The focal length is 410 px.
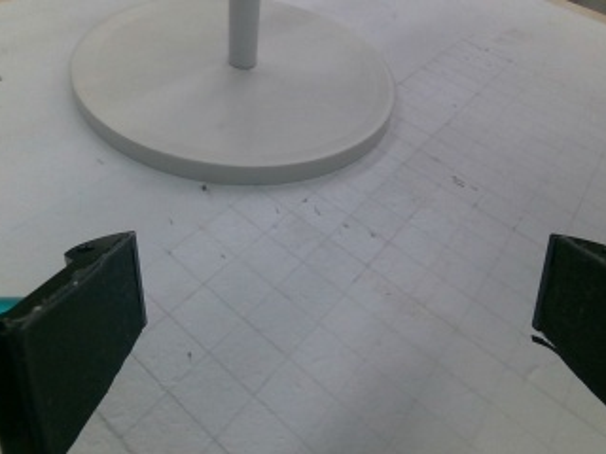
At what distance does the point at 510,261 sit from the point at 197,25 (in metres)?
0.260

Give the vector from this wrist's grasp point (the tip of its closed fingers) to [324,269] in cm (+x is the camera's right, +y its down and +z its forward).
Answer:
(0.2, 1.2, 7.5)

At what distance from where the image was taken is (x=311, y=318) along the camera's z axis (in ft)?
0.565

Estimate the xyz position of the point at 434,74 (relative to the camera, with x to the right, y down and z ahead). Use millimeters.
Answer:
(103, -120, 323)

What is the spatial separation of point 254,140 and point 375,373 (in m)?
0.134

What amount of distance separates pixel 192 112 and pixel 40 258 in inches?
4.34

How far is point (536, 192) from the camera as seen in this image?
0.248m

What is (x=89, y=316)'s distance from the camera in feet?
0.230

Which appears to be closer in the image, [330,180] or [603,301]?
[603,301]

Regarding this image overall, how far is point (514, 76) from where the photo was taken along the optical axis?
341 mm

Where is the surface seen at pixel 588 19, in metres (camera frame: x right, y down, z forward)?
(0.315, -0.229, 0.454)

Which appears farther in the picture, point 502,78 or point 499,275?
point 502,78

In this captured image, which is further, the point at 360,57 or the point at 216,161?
the point at 360,57

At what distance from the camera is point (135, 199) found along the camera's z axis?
0.199 metres

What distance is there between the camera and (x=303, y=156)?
0.221m

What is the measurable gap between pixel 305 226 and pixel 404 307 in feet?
0.199

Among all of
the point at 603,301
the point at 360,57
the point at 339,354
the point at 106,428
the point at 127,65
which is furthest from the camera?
the point at 360,57

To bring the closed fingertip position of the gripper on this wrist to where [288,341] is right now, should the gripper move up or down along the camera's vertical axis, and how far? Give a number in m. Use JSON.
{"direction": "down", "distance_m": 0.039}

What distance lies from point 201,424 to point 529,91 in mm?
336

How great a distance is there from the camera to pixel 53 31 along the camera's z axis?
0.935ft

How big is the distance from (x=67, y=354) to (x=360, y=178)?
0.617 feet

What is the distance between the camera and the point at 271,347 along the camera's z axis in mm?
162

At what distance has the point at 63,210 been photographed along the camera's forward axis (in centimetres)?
18.9

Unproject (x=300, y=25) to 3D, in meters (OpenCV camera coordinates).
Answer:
(-0.002, -0.158, 0.320)

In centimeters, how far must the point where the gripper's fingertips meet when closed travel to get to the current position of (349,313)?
7.0

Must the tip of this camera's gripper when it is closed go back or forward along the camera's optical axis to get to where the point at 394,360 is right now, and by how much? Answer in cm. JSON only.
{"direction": "forward", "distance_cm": 5.2}

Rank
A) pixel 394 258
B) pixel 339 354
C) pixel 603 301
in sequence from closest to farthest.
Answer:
pixel 603 301, pixel 339 354, pixel 394 258
